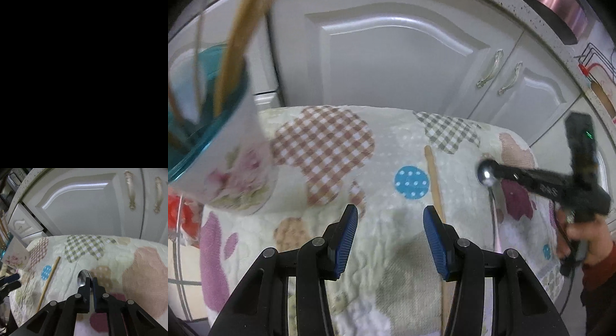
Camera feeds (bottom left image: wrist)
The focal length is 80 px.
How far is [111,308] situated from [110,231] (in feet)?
0.871

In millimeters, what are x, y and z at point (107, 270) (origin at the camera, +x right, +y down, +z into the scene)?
(40, 31, 131)

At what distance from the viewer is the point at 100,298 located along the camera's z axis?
0.073 meters

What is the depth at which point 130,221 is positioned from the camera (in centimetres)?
20.5

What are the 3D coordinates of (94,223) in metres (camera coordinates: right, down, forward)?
(0.037, -0.103, 0.271)

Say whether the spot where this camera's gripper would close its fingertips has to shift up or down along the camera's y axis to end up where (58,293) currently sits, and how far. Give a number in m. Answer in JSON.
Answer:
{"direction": "down", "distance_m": 0.035}

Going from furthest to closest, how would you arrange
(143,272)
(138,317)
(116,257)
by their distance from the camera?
(116,257) → (143,272) → (138,317)

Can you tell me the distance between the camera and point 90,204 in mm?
208

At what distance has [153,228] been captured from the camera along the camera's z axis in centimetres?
17.4

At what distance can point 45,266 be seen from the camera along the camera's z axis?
0.201m

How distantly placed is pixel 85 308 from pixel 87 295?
18 mm

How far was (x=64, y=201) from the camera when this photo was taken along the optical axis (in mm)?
217

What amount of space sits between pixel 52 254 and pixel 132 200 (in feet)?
0.846

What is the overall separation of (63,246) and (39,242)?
15.1 centimetres

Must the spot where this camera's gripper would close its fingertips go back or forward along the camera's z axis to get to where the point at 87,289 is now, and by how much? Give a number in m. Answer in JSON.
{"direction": "back", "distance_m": 0.036}

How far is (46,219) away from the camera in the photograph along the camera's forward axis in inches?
12.90

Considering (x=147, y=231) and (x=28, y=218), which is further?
(x=28, y=218)

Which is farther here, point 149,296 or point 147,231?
point 147,231

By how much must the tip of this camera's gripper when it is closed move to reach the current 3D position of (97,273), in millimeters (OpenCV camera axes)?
(13, -11, 10)

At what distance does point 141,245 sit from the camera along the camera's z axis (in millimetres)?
125

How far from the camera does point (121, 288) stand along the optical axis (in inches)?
4.10

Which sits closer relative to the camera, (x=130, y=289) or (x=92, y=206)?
(x=130, y=289)

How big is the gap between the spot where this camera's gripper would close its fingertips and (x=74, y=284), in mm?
35

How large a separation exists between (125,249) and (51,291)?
17.9cm

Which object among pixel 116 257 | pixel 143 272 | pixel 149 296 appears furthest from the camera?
pixel 116 257

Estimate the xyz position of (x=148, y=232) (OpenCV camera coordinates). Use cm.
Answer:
(21.7, -7.2, 20.0)

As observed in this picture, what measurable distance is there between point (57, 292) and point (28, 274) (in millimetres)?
157
